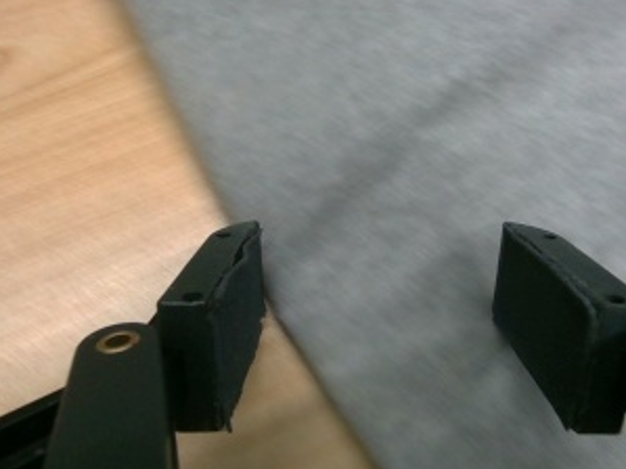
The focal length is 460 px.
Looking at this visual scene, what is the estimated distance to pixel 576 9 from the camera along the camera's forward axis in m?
0.15

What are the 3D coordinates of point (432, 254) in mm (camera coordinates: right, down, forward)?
(26, 4, 100)

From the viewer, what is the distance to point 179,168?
0.403 ft

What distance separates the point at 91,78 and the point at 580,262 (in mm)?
133

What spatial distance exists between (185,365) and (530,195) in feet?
0.29

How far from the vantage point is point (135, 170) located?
122 mm

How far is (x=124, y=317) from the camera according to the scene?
0.349ft

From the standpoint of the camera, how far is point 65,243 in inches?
4.43

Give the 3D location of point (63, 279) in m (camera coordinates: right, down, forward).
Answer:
(-0.058, 0.011, 0.109)

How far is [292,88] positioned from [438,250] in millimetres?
58

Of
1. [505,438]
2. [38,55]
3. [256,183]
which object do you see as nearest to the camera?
[505,438]

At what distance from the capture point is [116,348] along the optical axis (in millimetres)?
67

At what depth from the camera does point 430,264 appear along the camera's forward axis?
0.10 m

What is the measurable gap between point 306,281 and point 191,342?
0.106 feet

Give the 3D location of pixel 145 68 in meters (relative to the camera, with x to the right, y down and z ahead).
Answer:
(-0.047, -0.047, 0.129)

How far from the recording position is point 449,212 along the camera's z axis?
10.6 centimetres

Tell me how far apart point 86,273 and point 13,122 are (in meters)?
0.05

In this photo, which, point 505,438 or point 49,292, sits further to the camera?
point 49,292

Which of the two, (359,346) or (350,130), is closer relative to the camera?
(359,346)

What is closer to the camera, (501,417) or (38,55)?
(501,417)

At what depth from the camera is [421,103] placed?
125 millimetres

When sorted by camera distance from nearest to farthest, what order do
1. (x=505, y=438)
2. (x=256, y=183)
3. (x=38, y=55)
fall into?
(x=505, y=438)
(x=256, y=183)
(x=38, y=55)

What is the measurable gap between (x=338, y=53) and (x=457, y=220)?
62 mm
